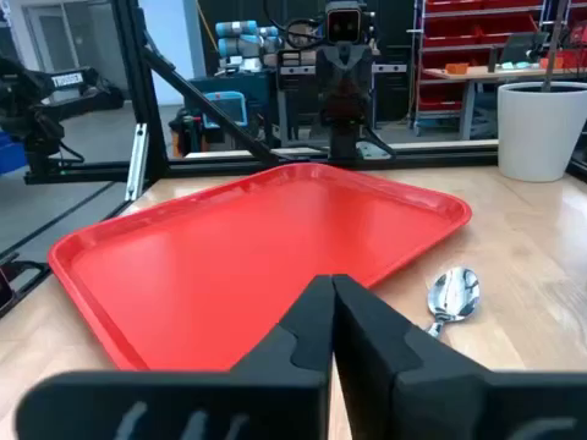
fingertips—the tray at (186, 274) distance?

That's about 34.2 centimetres.

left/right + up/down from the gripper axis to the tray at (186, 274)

To center the tray at (186, 274) on the tool axis, the gripper moves 12.2 centimetres to the left and 14.7 centimetres down.

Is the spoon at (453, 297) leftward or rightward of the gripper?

Easy: right.

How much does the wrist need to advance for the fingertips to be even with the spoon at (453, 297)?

I'd say 20.4 centimetres.

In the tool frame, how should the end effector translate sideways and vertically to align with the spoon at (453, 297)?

It's 13.2 centimetres to the right and 12.7 centimetres down.

